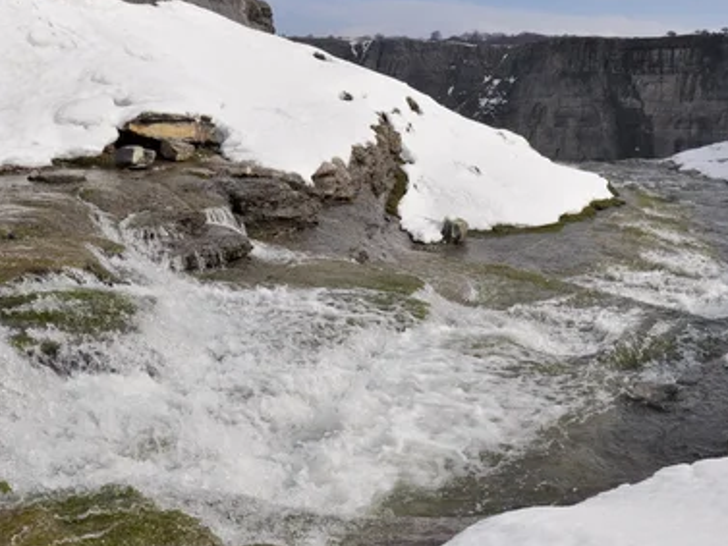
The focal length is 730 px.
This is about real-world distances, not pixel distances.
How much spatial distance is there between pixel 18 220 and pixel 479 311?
28.7 ft

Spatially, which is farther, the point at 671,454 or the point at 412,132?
the point at 412,132

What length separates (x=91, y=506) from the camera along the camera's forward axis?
6782mm

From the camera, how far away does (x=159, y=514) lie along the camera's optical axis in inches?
265

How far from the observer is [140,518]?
6.62 m

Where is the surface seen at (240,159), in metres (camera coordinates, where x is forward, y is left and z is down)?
(20.18, 3.29, -3.09)

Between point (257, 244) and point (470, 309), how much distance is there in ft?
17.7

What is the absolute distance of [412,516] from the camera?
793 cm

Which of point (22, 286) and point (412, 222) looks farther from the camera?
point (412, 222)

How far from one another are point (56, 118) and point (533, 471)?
15962mm

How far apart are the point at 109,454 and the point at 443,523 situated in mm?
3612

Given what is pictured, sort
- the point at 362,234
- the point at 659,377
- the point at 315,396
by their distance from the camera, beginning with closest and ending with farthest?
the point at 315,396 < the point at 659,377 < the point at 362,234

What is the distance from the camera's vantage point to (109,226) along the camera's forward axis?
14945mm

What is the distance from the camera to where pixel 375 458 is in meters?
9.19

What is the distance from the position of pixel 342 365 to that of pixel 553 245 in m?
13.6

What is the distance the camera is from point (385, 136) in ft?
84.3

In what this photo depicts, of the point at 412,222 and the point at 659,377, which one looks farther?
the point at 412,222

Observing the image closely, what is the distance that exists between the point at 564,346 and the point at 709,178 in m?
41.8

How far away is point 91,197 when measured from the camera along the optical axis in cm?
1575

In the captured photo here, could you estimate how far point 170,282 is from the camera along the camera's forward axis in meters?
13.6

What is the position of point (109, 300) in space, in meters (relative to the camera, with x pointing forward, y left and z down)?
(11.14, 3.65, 0.37)

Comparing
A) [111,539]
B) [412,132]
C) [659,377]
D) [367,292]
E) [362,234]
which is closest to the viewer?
[111,539]

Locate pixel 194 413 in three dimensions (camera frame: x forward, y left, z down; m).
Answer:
(9.38, 2.05, 1.72)
